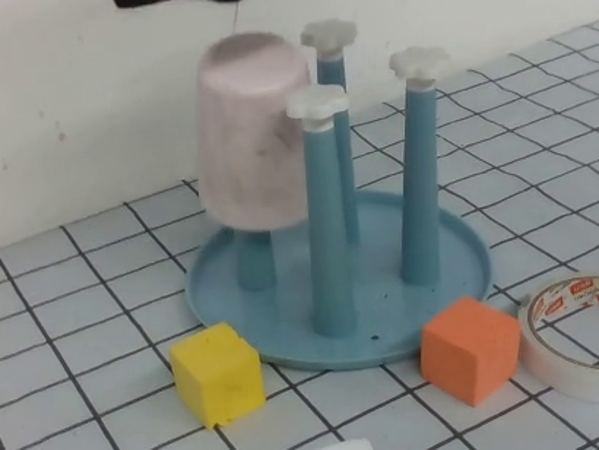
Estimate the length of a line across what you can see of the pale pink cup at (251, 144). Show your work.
True size: about 10.4 cm
Edge pixels: (248, 230), (255, 32)
Apparent size = sqrt((255 - 248)^2 + (230 - 32)^2) = 198 px
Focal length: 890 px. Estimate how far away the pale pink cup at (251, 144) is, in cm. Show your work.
Distance = focal length * true size / apparent size = 890 * 10.4 / 198 = 46.7 cm
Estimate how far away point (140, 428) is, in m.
0.47
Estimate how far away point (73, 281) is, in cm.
60.0
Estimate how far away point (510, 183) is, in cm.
65.4
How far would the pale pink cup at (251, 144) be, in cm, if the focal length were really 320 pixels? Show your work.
Distance = focal length * true size / apparent size = 320 * 10.4 / 198 = 16.8 cm
